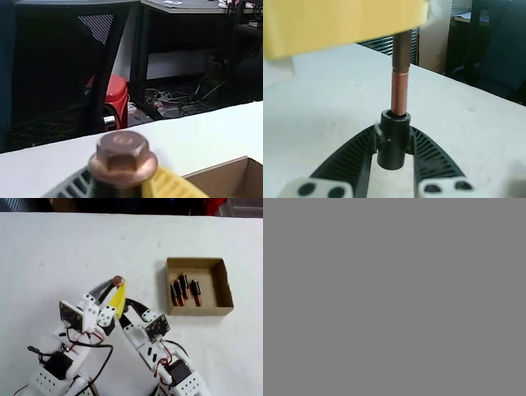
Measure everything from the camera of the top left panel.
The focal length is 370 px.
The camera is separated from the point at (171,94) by 2529mm.
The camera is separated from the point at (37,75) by 783mm.
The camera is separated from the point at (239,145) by 692mm.
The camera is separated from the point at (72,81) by 862mm.
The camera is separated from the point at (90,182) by 106mm.
